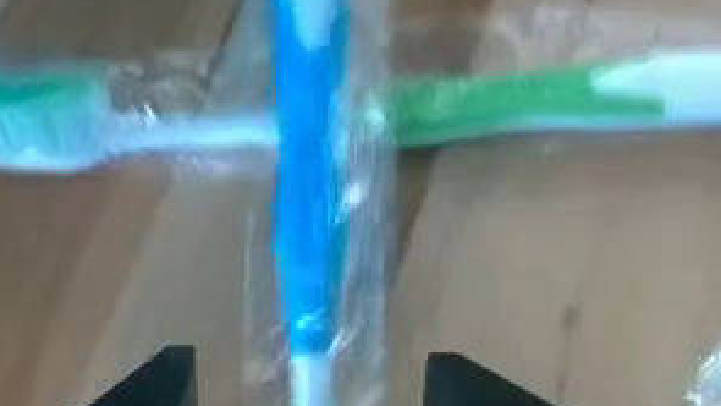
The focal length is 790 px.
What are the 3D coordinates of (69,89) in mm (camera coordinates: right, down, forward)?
(-50, -20, 132)

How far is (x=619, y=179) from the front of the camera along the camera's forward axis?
15.4 cm

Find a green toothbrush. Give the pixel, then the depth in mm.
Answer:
[600,94], 151 mm

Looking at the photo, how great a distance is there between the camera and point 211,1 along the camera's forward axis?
0.152 meters

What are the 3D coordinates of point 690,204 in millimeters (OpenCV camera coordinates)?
(59, 1, 154)

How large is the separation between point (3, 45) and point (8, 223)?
35 millimetres

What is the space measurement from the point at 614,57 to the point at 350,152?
0.057 m

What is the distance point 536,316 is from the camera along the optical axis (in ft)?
0.472

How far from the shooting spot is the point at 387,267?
14.2 centimetres

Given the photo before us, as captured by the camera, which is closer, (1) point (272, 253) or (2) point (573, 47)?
(1) point (272, 253)

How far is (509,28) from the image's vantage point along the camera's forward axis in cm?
16.0

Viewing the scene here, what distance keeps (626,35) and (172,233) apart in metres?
0.094

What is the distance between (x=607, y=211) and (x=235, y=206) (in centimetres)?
6.7

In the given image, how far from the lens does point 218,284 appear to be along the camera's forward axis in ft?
0.449

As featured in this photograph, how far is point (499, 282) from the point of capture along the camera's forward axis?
0.145 metres

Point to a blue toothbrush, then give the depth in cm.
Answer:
(304, 228), 13.3 cm

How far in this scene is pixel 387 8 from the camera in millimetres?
157

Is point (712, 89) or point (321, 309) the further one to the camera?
point (712, 89)

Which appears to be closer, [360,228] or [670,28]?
[360,228]
